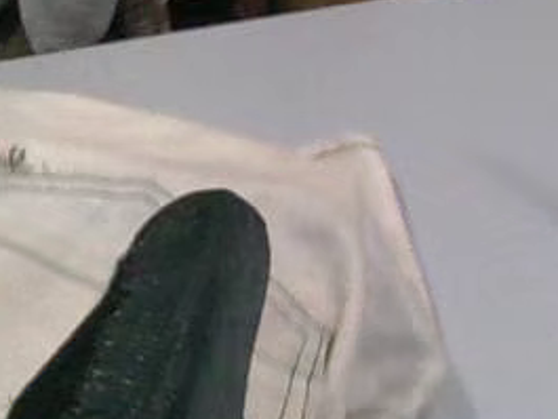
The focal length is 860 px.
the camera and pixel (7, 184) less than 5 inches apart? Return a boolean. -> False
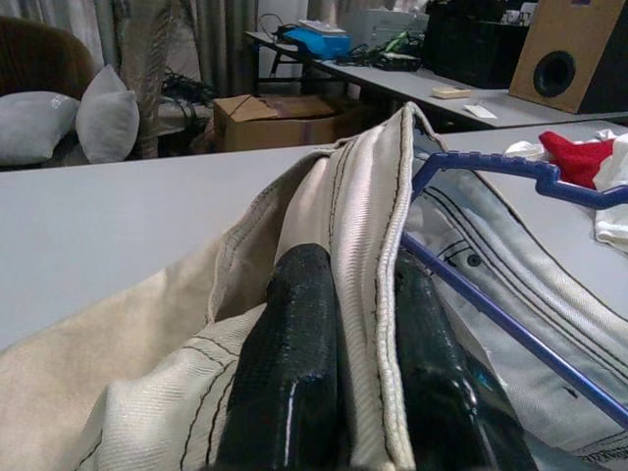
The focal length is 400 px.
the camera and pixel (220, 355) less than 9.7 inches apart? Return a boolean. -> True
